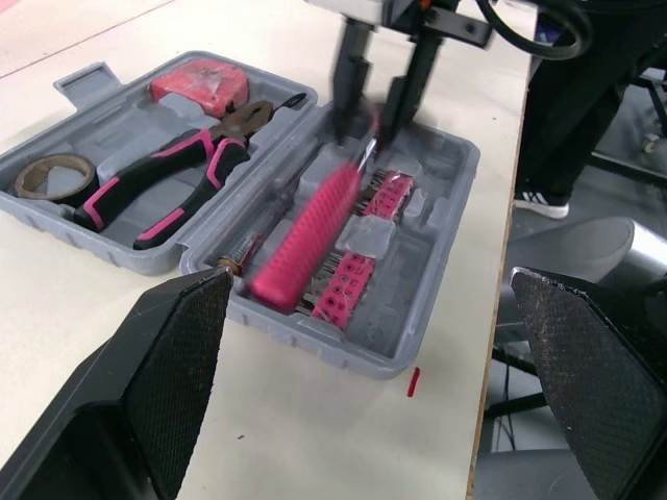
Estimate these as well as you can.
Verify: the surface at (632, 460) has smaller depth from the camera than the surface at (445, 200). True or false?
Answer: true
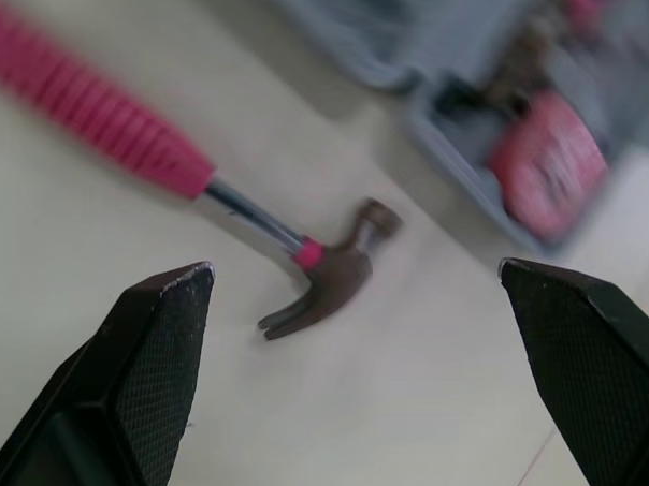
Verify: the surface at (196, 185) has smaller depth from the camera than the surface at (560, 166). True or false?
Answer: true
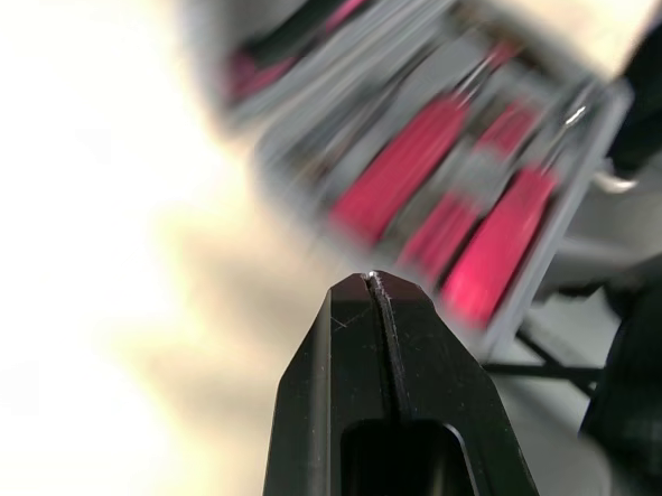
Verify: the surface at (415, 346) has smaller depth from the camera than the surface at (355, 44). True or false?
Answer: true
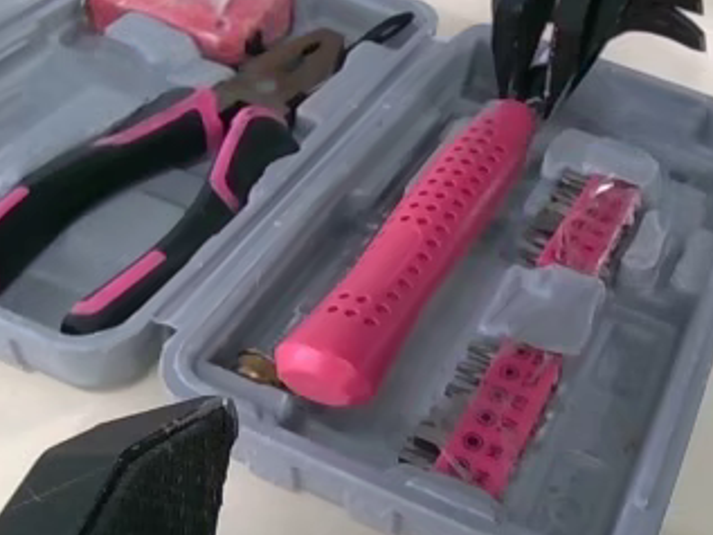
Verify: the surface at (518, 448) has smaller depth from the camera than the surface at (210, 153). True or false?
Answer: true
